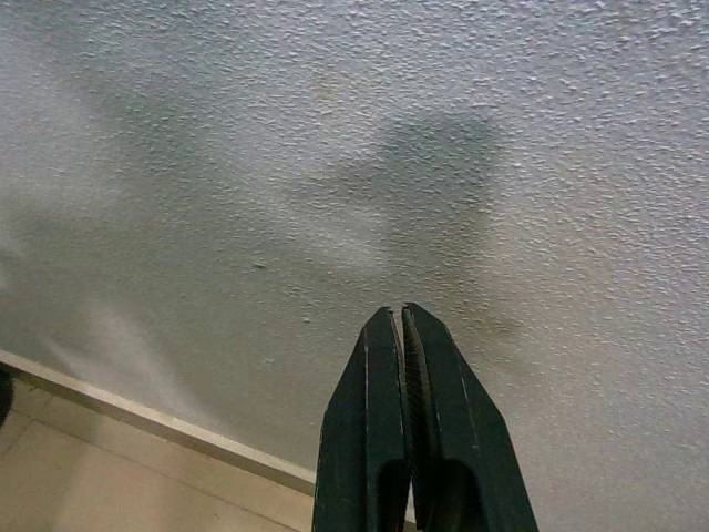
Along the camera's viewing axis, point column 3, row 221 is 36.8 centimetres out.
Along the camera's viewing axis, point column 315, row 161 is 22.0 centimetres out.
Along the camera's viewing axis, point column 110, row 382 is 63.5 centimetres out.
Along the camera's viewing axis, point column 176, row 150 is 24.6 centimetres out.
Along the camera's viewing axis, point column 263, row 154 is 22.8 centimetres out.
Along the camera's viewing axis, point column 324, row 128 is 20.6 centimetres out.
